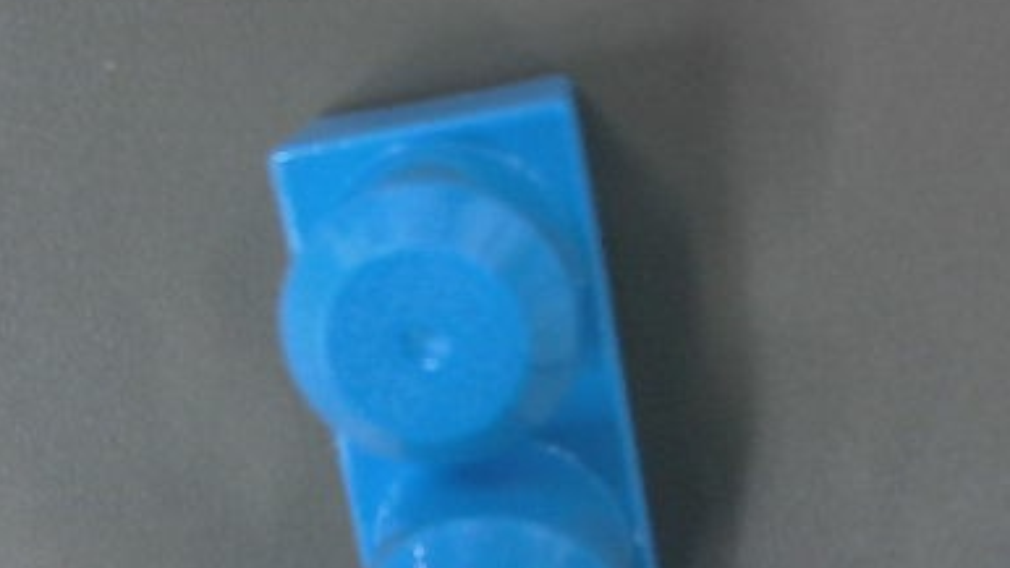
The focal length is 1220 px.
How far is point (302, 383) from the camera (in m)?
0.09
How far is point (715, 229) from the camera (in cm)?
11.9
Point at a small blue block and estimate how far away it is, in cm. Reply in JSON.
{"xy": [443, 307], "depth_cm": 8.4}
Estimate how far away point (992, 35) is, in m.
0.12
